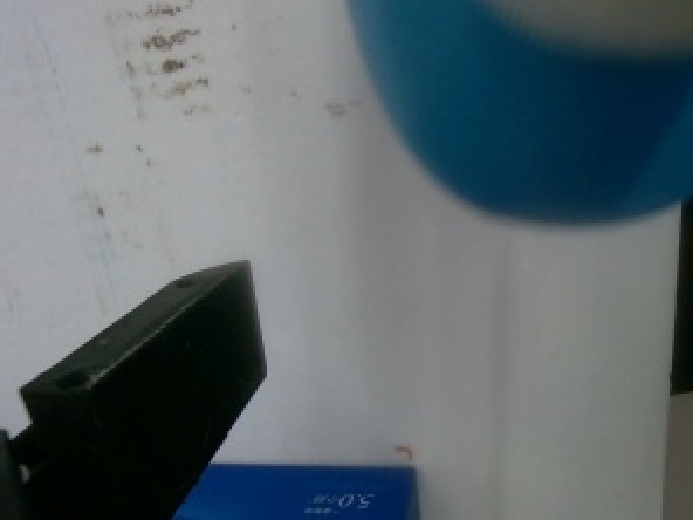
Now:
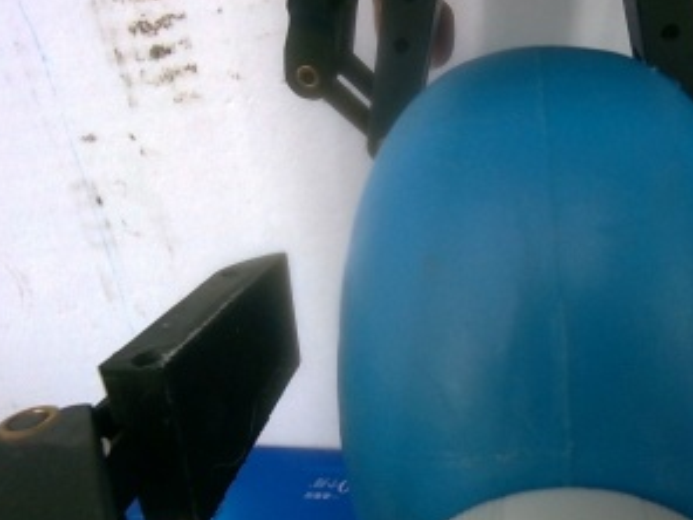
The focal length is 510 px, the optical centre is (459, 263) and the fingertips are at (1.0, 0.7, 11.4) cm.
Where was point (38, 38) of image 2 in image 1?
[50, 52]
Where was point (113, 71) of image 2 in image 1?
[124, 84]
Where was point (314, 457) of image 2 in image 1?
[313, 474]
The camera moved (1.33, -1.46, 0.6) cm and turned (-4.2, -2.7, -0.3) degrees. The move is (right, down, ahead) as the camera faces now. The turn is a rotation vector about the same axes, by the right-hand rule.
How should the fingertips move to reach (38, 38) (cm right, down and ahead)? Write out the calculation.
In image 1: (50, 52)
Lens distortion: small
Without the rotation = (50, 52) rotated by (4.2, 2.7, 0.3) degrees = (77, 13)
Shift in x = 77 − 38 = 39 px
Pixels from centre = 77 − 459 = -382 px
Depth = (focal length × move right − pixels from centre × move ahead) / shift = (510 × 1.33 − (-382) × 0.6) / 39 = (678.3 − (-229.2)) / 39 = 907.5 / 39 = 23.3 cm
Right of the camera ≈ -19.4 cm
Down from the camera ≈ -10.4 cm
From the fingertips = (right, down, depth) − fingertips = (-19.4, -10.4, 23.3) − (1.0, 0.7, 11.4) = (-20.4, -11.1, 11.9) cm
Between the fingers? no
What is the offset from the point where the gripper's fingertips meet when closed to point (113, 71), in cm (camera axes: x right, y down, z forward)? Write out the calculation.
In image 1: (124, 84)
Lens distortion: small
Without the rotation = (124, 84) rotated by (4.2, 2.7, 0.3) degrees = (149, 45)
Shift in x = 149 − 113 = 36 px
Pixels from centre = 149 − 459 = -310 px
Depth = (focal length × move right − pixels from centre × move ahead) / shift = (510 × 1.33 − (-310) × 0.6) / 36 = (678.3 − (-186)) / 36 = 864.3 / 36 = 24.0 cm
Right of the camera ≈ -16.5 cm
Down from the camera ≈ -9.1 cm
From the fingertips = (right, down, depth) − fingertips = (-16.5, -9.1, 24.0) − (1.0, 0.7, 11.4) = (-17.5, -9.8, 12.6) cm
Between the fingers? no
